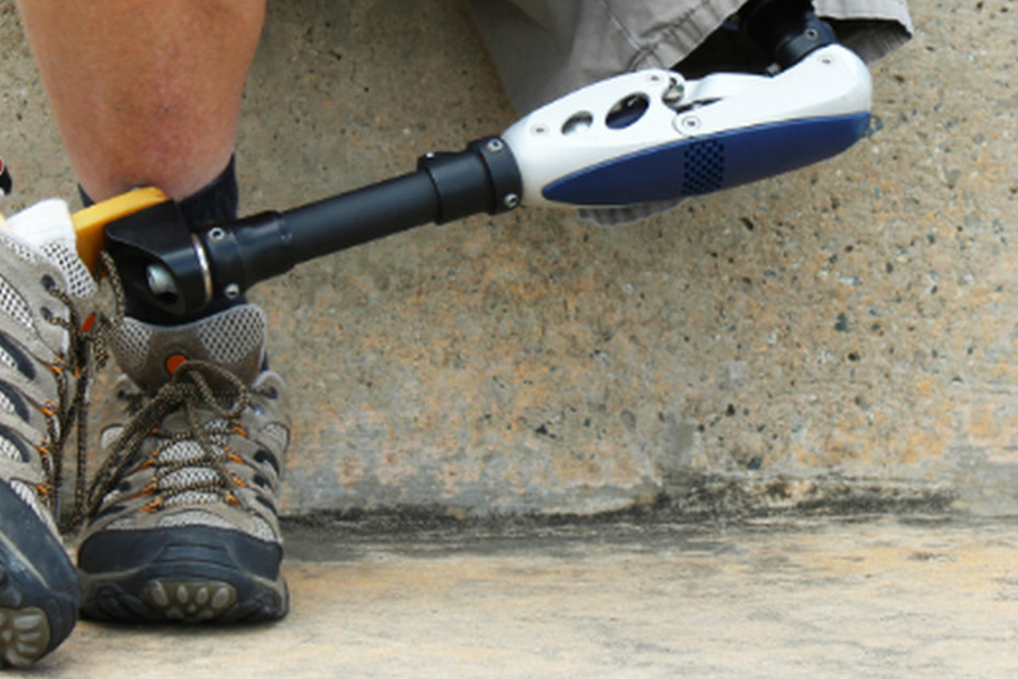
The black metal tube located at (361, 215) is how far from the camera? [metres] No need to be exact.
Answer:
1.27 metres
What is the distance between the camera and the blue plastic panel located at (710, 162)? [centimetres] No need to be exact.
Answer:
129 centimetres
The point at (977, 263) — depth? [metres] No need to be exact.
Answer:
1.51 metres
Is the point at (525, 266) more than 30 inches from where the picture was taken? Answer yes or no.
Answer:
Yes
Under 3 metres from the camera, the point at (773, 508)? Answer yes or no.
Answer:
Yes
